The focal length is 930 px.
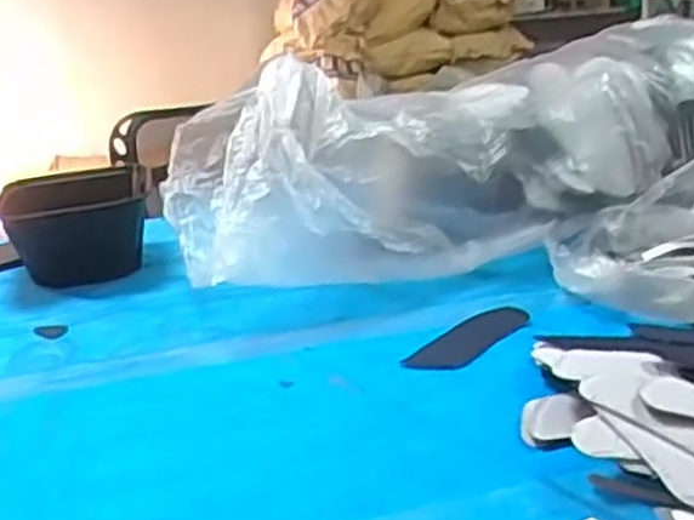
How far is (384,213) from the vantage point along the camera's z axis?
1051 mm

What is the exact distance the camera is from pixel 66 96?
2.75 m

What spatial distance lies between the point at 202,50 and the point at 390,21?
1.961ft

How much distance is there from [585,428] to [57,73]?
244.3cm

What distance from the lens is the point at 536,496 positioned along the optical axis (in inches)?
23.94

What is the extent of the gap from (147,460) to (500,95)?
509 mm

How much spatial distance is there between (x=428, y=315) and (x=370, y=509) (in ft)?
0.82

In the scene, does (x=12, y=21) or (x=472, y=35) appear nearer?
(x=472, y=35)

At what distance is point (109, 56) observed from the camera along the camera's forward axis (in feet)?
8.88

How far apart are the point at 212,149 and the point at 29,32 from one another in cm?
195.1

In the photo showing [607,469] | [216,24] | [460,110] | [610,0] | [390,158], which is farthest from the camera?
[216,24]

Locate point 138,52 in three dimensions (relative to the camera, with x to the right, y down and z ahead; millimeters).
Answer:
(-599, -598, 2686)

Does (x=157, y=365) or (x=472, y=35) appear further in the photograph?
(x=472, y=35)

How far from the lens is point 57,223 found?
0.94 m

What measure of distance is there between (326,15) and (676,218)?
1640 mm

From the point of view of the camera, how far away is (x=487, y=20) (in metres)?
2.24

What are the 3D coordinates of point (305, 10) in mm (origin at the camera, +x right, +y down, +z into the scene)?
(-106, -633, 2350)

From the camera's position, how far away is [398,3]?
7.481 ft

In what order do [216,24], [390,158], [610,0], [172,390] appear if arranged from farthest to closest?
[216,24] → [610,0] → [390,158] → [172,390]

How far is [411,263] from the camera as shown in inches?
34.60

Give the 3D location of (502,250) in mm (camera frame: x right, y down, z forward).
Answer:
(150, -9, 886)

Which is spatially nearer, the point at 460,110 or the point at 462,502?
the point at 462,502

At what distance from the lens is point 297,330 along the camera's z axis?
830 millimetres
